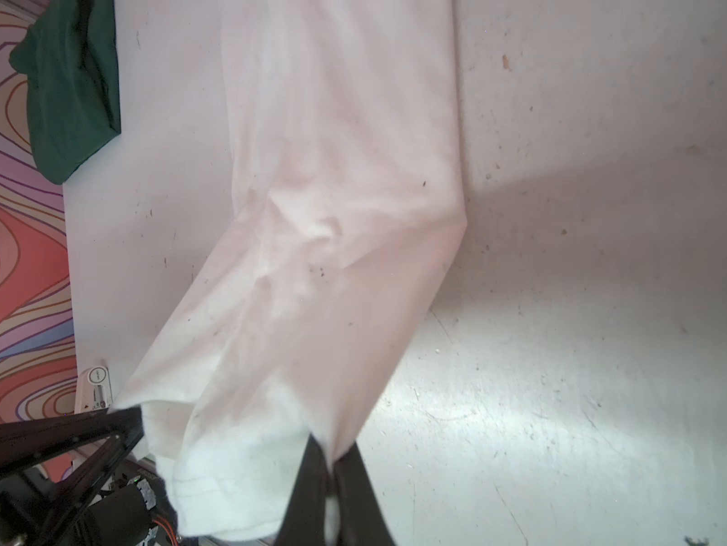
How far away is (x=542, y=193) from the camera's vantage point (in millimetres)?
166

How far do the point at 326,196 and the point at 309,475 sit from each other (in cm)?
16.0

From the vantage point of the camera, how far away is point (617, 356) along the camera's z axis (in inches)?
6.13

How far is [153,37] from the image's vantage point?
1.090 ft

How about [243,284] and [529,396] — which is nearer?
[529,396]

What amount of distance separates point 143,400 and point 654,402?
26.7 cm

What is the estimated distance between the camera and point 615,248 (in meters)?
0.155

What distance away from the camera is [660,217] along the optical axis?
0.148m

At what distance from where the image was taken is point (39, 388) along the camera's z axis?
48.5 centimetres

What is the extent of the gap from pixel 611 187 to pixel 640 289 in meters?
0.045

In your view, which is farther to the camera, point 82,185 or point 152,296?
point 82,185

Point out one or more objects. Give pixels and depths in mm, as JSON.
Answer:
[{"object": "dark green t-shirt", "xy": [67, 94], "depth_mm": 374}]

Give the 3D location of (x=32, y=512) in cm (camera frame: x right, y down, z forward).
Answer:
(-17.9, 12.1, 14.4)

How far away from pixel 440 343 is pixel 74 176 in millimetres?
629

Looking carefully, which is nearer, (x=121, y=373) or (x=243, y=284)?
(x=243, y=284)

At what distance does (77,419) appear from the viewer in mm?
160

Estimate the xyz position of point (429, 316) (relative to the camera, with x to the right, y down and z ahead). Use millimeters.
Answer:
(39, 25, 194)

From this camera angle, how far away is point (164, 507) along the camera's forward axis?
13.56 inches
